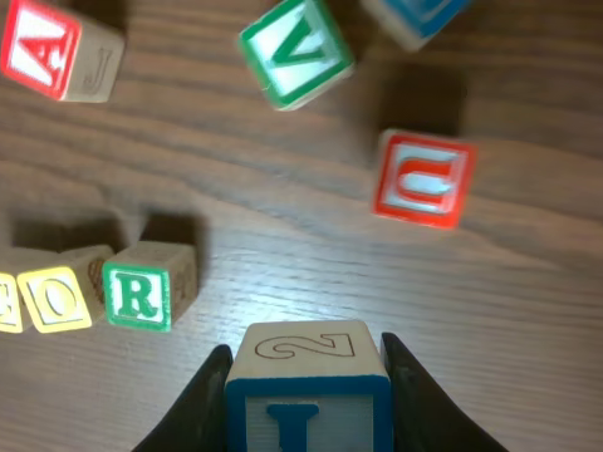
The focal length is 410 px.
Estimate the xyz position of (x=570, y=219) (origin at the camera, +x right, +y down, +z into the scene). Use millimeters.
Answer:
(110, -3, 167)

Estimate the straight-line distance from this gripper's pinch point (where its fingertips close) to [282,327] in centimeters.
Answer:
1.1

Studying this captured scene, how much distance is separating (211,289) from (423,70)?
13.6cm

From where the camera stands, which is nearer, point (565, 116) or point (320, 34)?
point (320, 34)

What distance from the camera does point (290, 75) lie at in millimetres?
138

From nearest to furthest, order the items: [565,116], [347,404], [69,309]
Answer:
[347,404] < [565,116] < [69,309]

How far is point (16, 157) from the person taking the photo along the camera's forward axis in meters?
0.195

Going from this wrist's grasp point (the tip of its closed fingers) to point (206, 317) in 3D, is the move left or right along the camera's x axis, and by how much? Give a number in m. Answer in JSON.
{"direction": "left", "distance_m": 0.046}

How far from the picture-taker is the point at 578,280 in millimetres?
174

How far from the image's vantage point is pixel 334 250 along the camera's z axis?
18.5 cm

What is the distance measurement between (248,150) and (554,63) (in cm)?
12.4

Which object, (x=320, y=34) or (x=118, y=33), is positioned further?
(x=118, y=33)

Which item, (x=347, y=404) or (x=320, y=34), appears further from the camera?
(x=320, y=34)

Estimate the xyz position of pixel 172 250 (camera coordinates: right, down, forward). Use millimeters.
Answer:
(-59, 11, 184)

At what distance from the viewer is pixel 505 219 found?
17.1 centimetres

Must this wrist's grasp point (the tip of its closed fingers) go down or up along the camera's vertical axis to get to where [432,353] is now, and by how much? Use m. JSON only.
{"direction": "down", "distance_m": 0.025}

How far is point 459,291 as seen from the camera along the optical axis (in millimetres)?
182

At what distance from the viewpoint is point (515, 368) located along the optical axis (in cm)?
18.8

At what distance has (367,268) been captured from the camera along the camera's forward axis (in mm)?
185

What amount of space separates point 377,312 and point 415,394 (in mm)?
125

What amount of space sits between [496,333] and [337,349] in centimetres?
13.2

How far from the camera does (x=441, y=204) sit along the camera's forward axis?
0.143 meters

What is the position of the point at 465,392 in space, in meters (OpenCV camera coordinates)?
(0.078, 0.079, 0.195)

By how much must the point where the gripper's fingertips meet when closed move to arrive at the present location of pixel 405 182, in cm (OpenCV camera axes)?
(3.8, -5.0, 4.8)

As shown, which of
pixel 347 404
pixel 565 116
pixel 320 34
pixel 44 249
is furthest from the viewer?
pixel 44 249

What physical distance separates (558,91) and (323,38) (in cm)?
9.4

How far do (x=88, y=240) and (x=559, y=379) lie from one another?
0.767 ft
